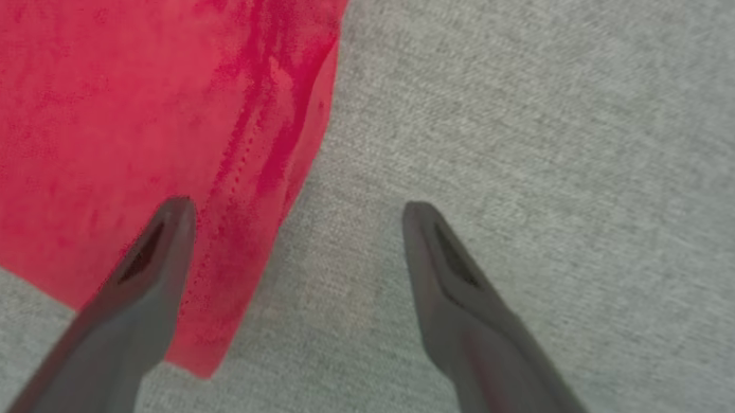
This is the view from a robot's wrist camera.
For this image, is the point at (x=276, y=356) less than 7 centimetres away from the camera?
No

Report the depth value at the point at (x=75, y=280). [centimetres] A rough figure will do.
Somewhere near 12 centimetres.

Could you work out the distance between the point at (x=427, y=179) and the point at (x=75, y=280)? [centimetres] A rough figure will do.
Just about 9 centimetres.

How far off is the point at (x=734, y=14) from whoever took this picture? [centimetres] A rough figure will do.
Estimated at 13 centimetres.

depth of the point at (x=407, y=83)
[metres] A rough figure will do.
Estimated at 0.12 metres.

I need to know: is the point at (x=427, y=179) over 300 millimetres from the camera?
No

